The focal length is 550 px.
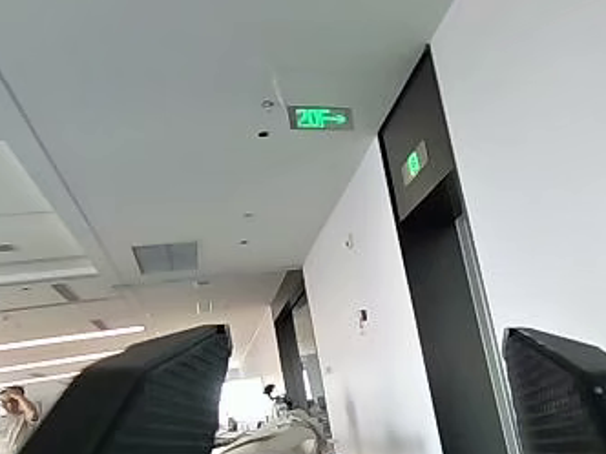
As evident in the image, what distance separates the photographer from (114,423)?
0.066m

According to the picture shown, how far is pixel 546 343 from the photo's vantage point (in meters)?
0.077

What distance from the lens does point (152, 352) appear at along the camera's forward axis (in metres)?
0.080

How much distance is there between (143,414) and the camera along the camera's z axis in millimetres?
71
